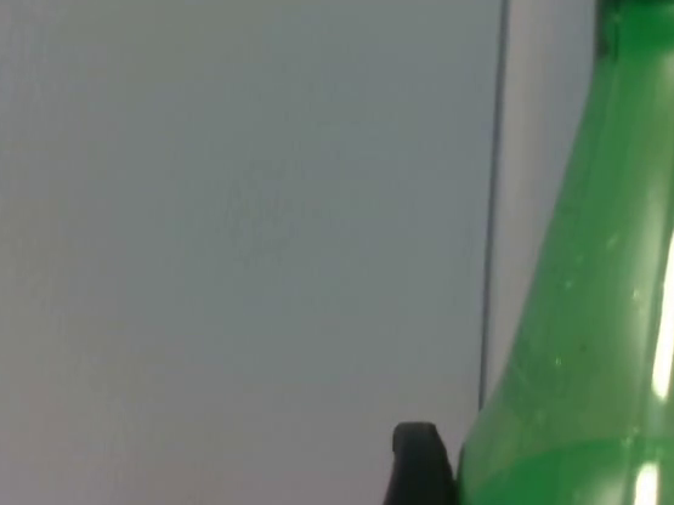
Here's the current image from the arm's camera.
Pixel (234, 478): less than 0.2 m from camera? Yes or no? Yes.
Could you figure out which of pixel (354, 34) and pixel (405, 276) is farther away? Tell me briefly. Pixel (405, 276) sits farther back.
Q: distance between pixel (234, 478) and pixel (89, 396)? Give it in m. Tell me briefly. That's roughly 0.038 m.
